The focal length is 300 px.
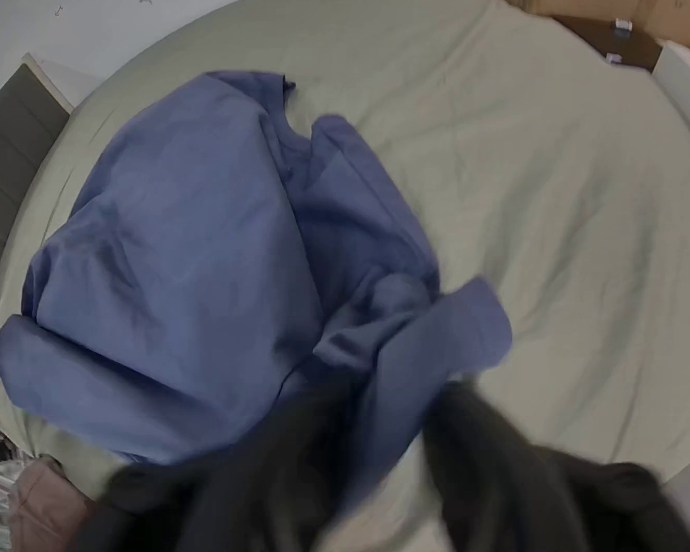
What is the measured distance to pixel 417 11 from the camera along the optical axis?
325mm

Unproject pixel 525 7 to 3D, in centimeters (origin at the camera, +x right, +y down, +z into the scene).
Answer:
(28.3, -43.7, 28.3)

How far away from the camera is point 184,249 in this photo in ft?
0.74

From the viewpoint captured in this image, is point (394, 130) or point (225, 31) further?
point (225, 31)

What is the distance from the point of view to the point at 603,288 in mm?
149

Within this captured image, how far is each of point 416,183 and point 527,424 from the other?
0.601 ft

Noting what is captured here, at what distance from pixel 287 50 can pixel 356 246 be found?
0.35m

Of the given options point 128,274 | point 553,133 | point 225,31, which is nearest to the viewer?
point 553,133

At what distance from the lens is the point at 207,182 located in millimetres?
231

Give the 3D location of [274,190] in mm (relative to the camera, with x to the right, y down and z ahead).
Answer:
(-54, -64, 214)

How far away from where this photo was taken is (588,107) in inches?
7.80

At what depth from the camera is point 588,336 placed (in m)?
0.14

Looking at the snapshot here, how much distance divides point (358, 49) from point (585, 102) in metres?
0.28

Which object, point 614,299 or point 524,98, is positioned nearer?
point 614,299

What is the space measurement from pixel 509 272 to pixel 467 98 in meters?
0.18

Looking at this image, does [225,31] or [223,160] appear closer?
[223,160]

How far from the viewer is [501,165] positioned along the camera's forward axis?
0.20 m

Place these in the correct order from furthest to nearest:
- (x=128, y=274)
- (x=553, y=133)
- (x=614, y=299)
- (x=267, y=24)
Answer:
1. (x=267, y=24)
2. (x=128, y=274)
3. (x=553, y=133)
4. (x=614, y=299)

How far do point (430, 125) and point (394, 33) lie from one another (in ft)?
0.68

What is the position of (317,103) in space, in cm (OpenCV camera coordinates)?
(-3.3, -17.7, 27.3)

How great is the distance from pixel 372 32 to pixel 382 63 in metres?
0.10

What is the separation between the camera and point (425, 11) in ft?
1.05

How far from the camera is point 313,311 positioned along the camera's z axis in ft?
0.62
